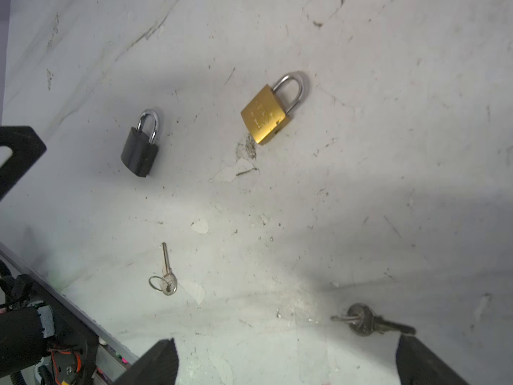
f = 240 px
Is the pixel column number of the dark grey padlock at (x=140, y=151) higher than that of the image's centre column? Answer: No
Someone sees this photo reflected in a mirror. Which half, right or left, should they look at to find the dark grey padlock at (x=140, y=151)? Answer: Right
Suppose a robot drags the silver key at (x=169, y=280) a little to the right. Relative to the image, is that away from the centre or toward the centre? Answer: Toward the centre
Which way would a fan aimed from the brass padlock at (x=265, y=116) at the silver key at (x=169, y=280) push the air, left or right as seen by the camera? Answer: Left
If the picture were mirrored top-to-bottom, would the dark grey padlock at (x=140, y=151) then sit nearer the bottom edge than the silver key at (x=169, y=280)? Answer: Yes
